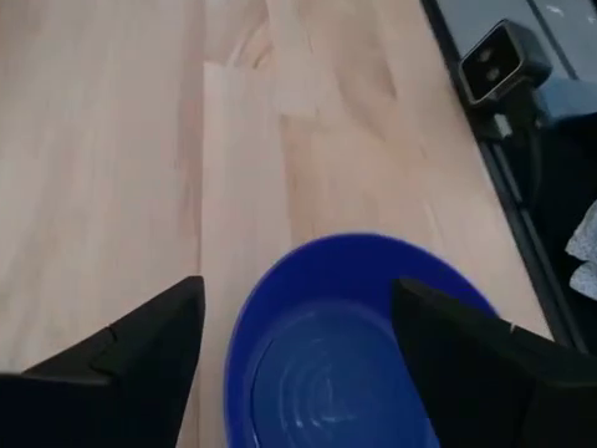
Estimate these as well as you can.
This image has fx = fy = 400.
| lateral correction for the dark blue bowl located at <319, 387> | right |
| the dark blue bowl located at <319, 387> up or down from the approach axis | down |
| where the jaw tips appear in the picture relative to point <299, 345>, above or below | above |
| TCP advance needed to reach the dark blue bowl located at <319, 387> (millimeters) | 52 |
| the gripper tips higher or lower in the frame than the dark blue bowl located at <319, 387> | higher |
